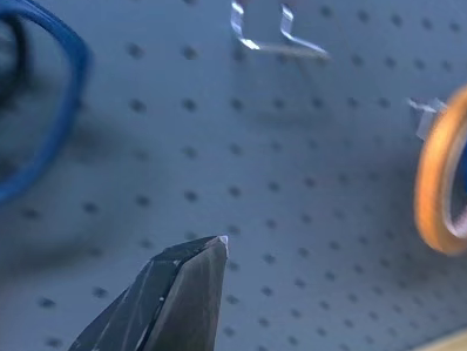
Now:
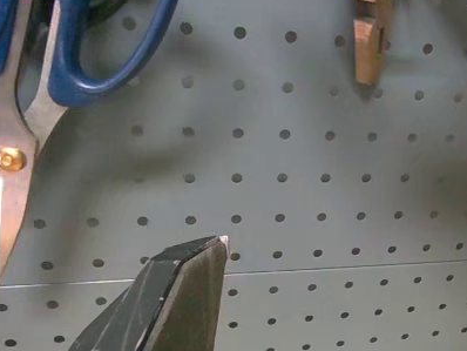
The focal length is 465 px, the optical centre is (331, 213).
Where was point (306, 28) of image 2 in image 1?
[204, 95]
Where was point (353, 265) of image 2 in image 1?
[266, 304]
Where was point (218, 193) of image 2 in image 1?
[127, 260]
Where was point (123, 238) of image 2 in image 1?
[25, 324]
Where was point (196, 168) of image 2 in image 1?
[102, 240]
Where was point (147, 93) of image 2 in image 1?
[41, 174]
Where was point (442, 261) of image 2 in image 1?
[345, 284]
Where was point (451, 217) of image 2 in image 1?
[349, 246]
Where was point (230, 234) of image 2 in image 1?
hidden
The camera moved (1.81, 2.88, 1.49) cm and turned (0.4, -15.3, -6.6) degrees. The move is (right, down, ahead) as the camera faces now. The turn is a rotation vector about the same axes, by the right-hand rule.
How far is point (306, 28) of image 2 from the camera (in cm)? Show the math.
Match in image 1: (204, 95)
Lens distortion: small
Corrected for the turn = (204, 95) rotated by (-0.4, 15.3, 6.6) degrees = (345, 96)
Parallax in y = 96 - 28 = 68 px
Pixels from centre = 96 - 213 = -117 px
Depth = (focal length × move down - pixels from centre × move ahead) / parallax = (465 × 2.88 - (-117) × 1.49) / 68 = (1339.2 - (-174.33)) / 68 = 1513.53 / 68 = 22.3 cm
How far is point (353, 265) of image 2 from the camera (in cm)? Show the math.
Match in image 1: (266, 304)
Lens distortion: small
Corrected for the turn = (266, 304) rotated by (-0.4, 15.3, 6.6) degrees = (380, 306)
Parallax in y = 306 - 265 = 41 px
Pixels from centre = 306 - 213 = 93 px
Depth = (focal length × move down - pixels from centre × move ahead) / parallax = (465 × 2.88 - 93 × 1.49) / 41 = (1339.2 - 138.57) / 41 = 1200.63 / 41 = 29.3 cm
